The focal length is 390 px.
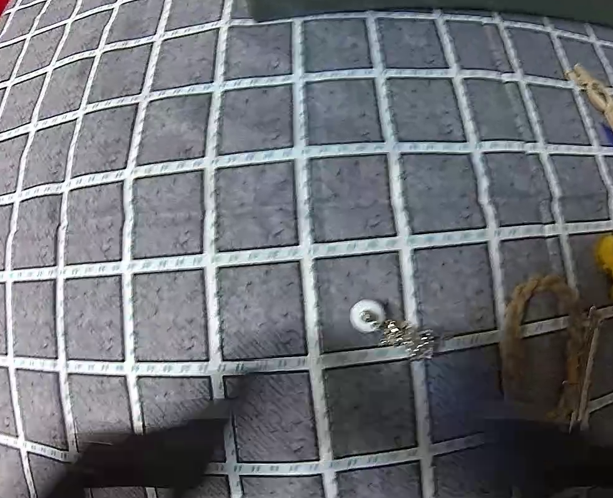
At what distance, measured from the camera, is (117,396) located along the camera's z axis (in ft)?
0.549

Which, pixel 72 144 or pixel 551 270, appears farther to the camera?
pixel 72 144

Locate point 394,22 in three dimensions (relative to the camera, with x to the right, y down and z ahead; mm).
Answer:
(50, -140, 204)

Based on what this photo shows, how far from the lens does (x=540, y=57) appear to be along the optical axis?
0.198m

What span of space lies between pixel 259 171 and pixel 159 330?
91mm

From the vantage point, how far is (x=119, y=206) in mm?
187

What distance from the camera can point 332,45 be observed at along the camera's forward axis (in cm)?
20.1

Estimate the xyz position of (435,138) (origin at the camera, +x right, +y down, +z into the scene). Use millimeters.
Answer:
(66, -58, 187)

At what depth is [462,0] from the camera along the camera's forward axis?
0.650 ft

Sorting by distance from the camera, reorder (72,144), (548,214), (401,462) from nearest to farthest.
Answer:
(401,462) < (548,214) < (72,144)

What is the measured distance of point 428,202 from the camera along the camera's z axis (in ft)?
0.592

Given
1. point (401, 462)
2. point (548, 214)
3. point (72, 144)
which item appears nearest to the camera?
point (401, 462)

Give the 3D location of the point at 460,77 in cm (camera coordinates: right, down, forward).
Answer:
(8.6, -10.0, 19.4)

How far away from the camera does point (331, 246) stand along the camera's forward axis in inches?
7.01

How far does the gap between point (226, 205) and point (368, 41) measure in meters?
0.125

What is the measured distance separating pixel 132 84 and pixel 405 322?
0.204 meters

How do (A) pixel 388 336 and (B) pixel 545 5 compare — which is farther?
(B) pixel 545 5

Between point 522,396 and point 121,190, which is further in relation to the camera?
point 121,190

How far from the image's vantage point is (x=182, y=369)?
6.66 inches

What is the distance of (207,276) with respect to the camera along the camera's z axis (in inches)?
7.00

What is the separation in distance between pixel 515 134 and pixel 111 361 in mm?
247

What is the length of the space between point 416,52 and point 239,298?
168 millimetres
